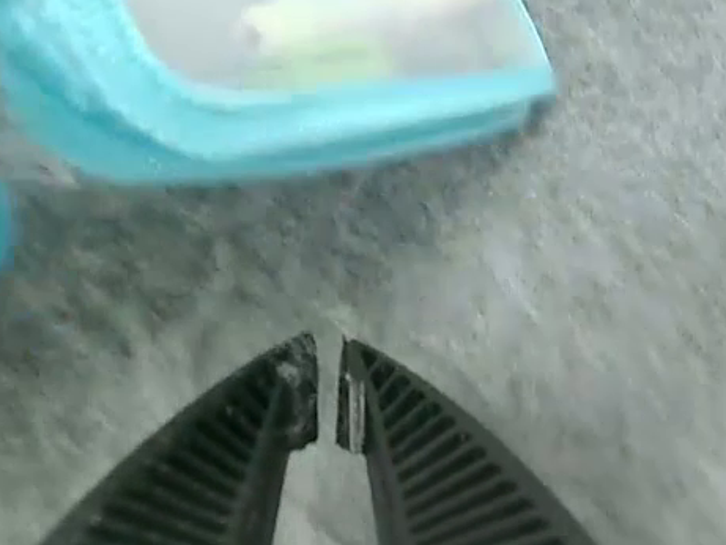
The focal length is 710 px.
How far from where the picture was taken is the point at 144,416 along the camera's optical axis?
198 millimetres

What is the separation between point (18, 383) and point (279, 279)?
0.07 meters

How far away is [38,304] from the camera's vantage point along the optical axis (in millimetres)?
198

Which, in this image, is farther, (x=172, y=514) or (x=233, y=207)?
(x=233, y=207)

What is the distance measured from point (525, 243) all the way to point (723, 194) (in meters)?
0.09

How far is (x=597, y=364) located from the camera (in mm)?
238

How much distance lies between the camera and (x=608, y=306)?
0.24 metres

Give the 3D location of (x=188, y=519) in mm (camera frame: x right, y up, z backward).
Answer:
(-21, -30, -88)

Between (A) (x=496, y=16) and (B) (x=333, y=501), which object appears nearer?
(B) (x=333, y=501)

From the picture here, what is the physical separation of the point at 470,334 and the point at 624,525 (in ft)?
0.25

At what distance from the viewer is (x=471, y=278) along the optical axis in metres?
0.23

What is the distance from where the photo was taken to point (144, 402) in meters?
0.20

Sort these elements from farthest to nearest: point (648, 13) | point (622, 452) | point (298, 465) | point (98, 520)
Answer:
point (648, 13) → point (622, 452) → point (298, 465) → point (98, 520)

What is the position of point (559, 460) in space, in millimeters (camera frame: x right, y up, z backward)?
(62, -60, -226)

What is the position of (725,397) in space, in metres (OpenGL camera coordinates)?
(0.127, -0.044, -0.247)

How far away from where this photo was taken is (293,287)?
21.7 cm

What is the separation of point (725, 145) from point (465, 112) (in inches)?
5.09

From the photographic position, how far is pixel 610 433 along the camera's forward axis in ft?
0.76

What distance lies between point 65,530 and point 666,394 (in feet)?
0.69

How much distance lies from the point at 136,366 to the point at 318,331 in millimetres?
53

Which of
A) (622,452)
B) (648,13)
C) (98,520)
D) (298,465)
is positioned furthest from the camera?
(648,13)

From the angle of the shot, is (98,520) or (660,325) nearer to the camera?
(98,520)

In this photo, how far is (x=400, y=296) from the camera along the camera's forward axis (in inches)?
8.88
